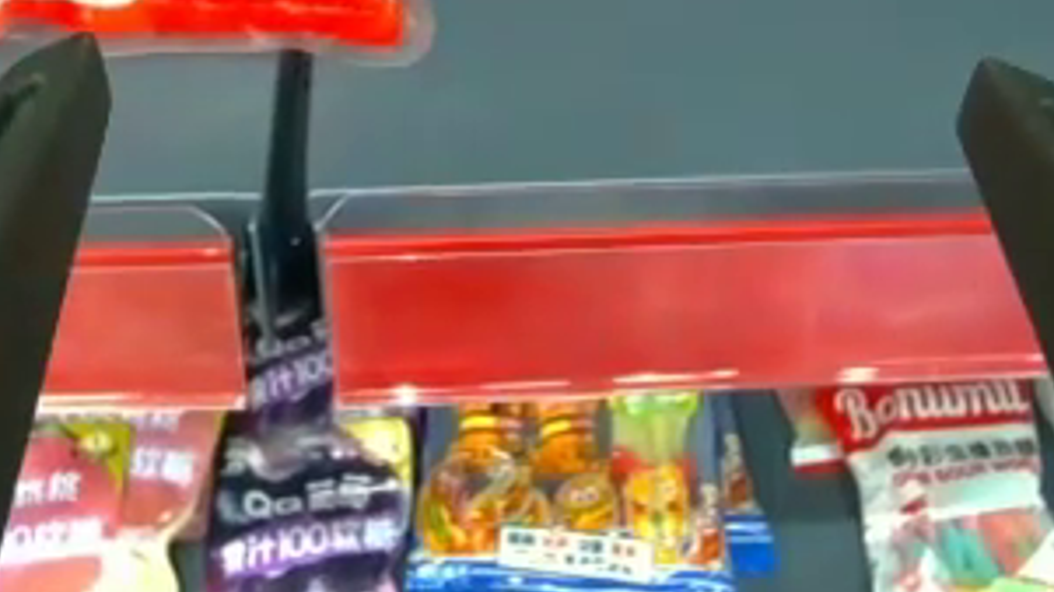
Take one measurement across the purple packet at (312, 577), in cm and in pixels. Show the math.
True span ≈ 10.4 cm
Opposite edges: (204, 577), (397, 577)
Apparent span = 397 - 204 = 193 px
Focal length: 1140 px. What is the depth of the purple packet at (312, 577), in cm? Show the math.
Depth = focal length × true span / apparent span = 1140 × 10.4 / 193 = 61.4 cm
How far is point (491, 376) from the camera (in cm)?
24.9
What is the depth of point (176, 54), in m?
0.28
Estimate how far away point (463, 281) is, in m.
0.24
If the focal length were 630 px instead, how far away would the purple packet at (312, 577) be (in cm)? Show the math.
Depth = focal length × true span / apparent span = 630 × 10.4 / 193 = 33.9 cm
